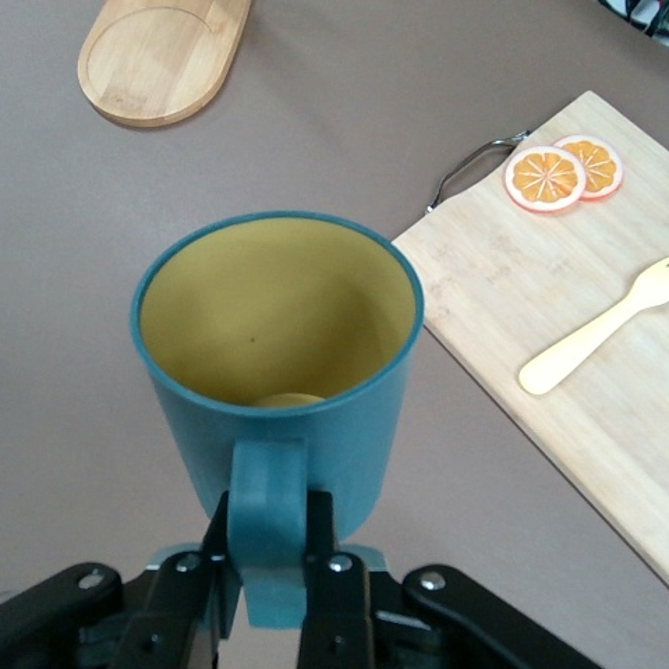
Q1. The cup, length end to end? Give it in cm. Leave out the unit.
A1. 11

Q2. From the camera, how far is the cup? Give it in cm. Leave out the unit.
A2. 20

